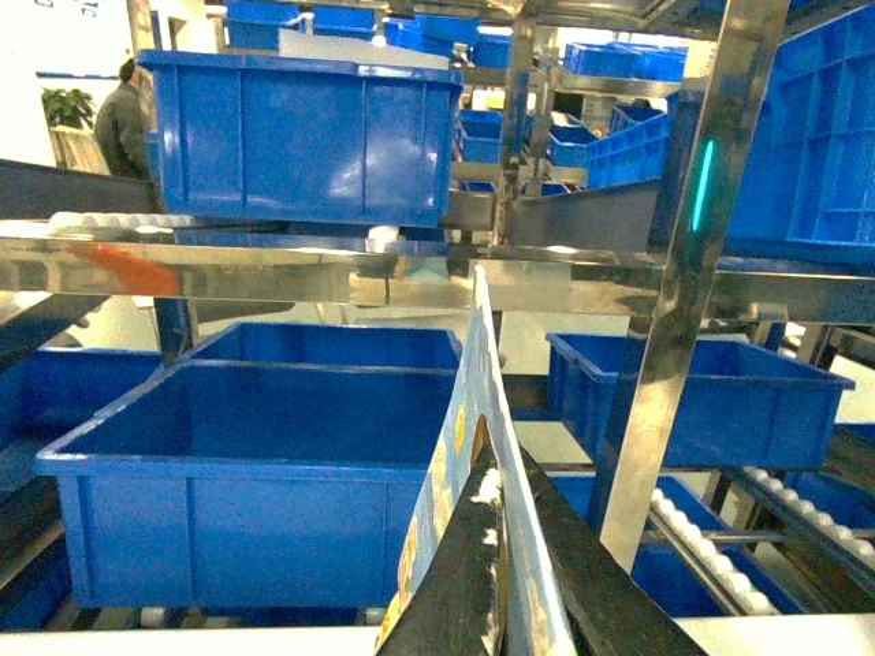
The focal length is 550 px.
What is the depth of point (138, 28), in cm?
85.7
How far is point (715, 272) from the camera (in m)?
0.387
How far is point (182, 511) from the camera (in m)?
0.523
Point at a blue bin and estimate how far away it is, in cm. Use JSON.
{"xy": [369, 163], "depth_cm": 62.3}
